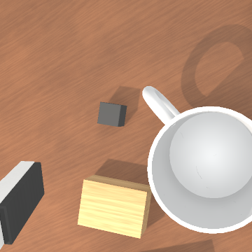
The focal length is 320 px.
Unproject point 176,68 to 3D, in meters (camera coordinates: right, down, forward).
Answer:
(0.048, -0.054, 0.302)

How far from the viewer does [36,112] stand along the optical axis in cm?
34.5

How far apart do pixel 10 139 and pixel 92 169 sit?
0.096 metres

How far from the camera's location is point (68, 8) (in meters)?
0.331

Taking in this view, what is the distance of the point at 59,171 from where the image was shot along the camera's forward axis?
0.340 m

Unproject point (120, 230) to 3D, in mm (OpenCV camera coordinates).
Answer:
(-5, 96, 296)

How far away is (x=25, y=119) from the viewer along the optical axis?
34.9 cm

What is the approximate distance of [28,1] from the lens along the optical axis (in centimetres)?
34.3

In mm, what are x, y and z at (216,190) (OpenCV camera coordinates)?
(84, 60, 291)

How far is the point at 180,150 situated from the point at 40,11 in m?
0.202

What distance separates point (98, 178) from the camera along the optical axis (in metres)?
0.314

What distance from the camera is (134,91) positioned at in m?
0.315

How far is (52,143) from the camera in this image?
1.118 ft

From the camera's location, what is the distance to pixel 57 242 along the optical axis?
13.48 inches
